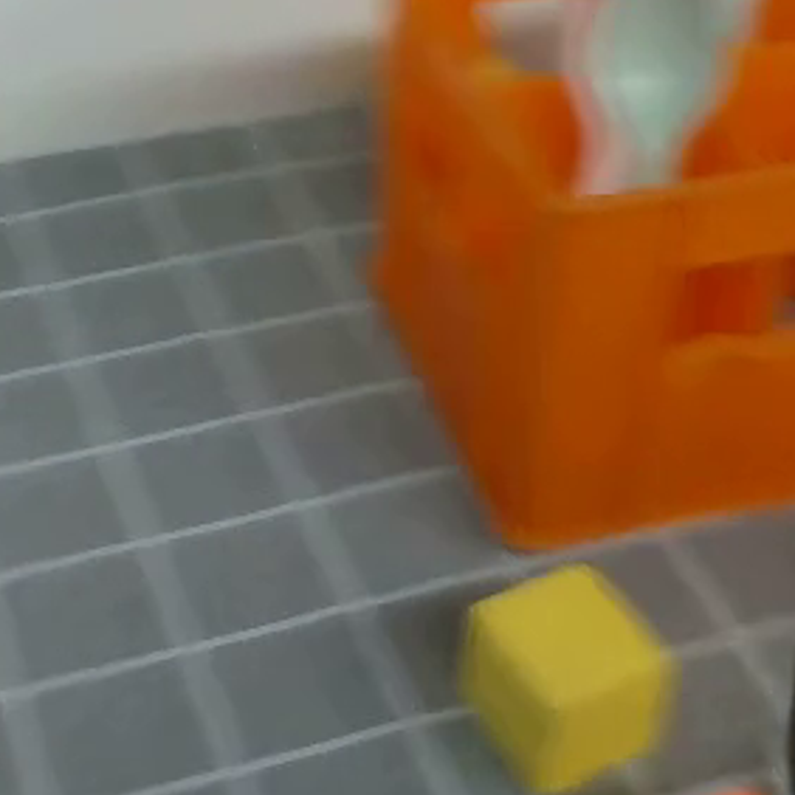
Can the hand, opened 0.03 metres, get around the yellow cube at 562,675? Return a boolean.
false
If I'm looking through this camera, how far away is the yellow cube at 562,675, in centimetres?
40.9 centimetres
